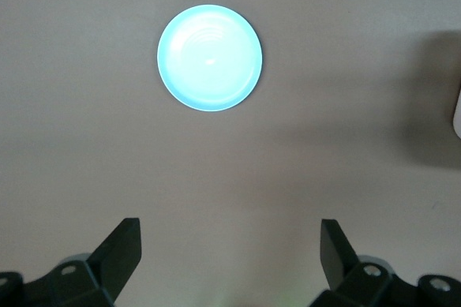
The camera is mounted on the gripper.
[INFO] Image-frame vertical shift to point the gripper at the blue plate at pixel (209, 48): up
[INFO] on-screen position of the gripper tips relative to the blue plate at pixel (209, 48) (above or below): below
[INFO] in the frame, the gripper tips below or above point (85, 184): below
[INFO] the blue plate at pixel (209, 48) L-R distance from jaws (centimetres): left 6.2
